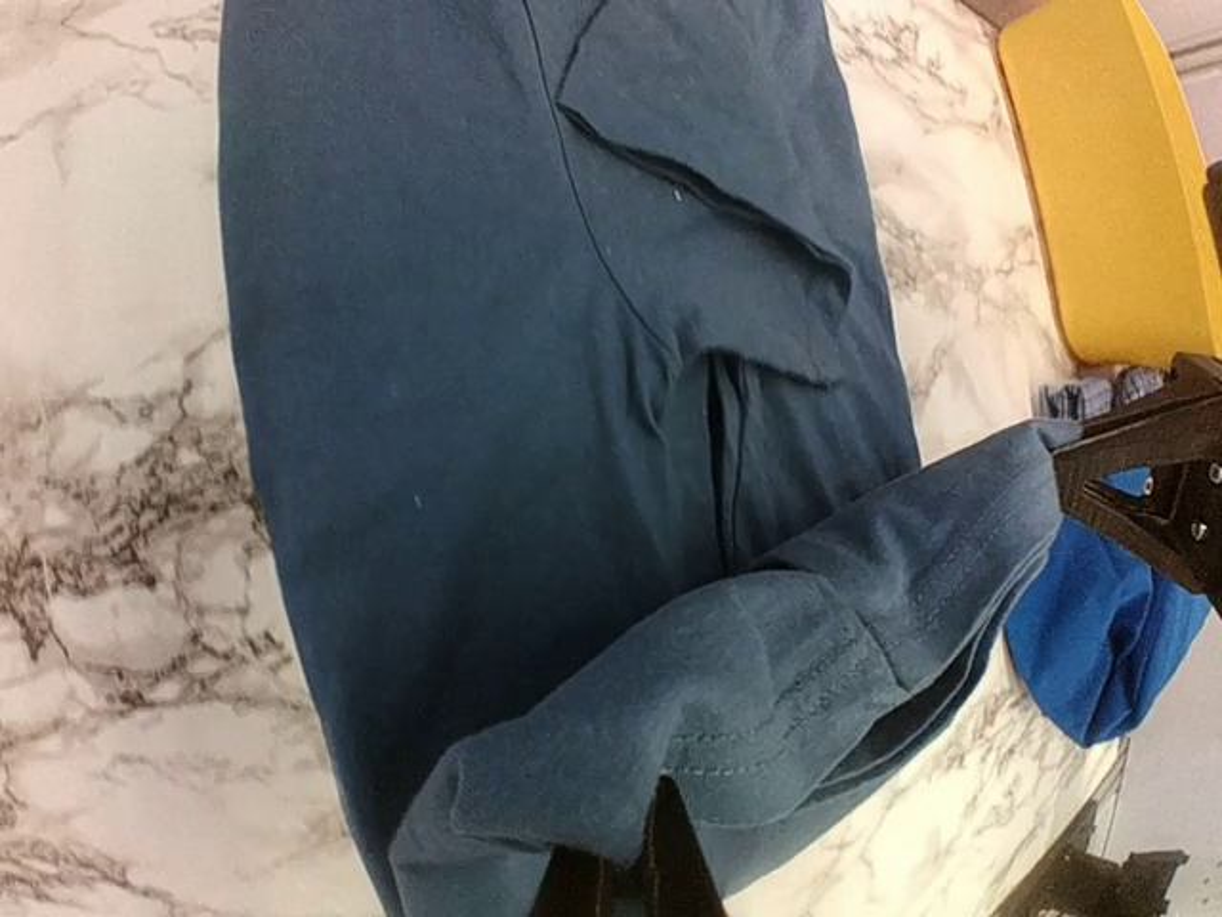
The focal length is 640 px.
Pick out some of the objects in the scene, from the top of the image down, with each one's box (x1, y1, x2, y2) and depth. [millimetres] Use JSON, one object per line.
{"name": "yellow plastic bin", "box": [999, 0, 1222, 367], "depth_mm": 303}
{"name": "bright blue cloth", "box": [1006, 520, 1209, 747], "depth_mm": 322}

